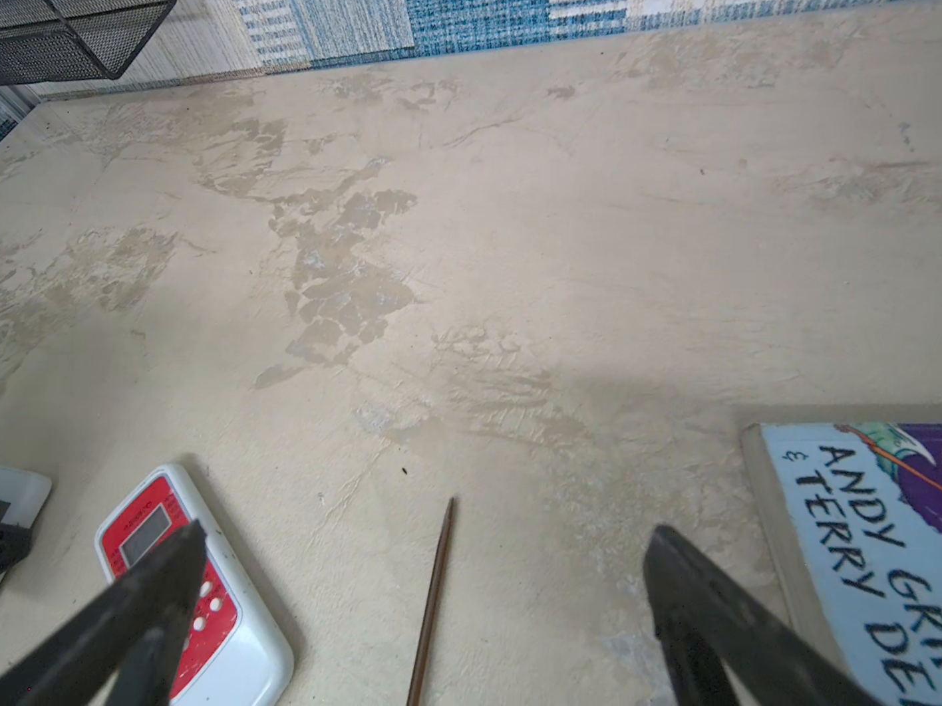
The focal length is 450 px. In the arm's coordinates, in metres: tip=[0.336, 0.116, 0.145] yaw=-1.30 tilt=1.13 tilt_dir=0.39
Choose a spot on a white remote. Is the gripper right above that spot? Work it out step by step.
White remote: pixel (3, 496)
Where the gripper would land: (494, 613)
Gap right in the picture ≈ -0.296 m
Gap up in the picture ≈ 0.062 m
Picture right, in the arm's axes = (cos(yaw), sin(yaw)) = (cos(-1.30), sin(-1.30)) = (0.267, -0.964)
Picture up, in the arm's axes = (-sin(yaw), cos(yaw)) = (0.964, 0.267)
Move = gap right · picture right + gap up · picture up = -0.296 · (0.267, -0.964) + 0.062 · (0.964, 0.267) = (-0.019, 0.302) m
Goal = tip + move = (0.336, 0.116) + (-0.019, 0.302) = (0.317, 0.418) m
Length of the move = √((-0.019)² + 0.302²) = 0.303 m
Lined up (within 0.02 m)? 0.303 ≥ 0.02, so no
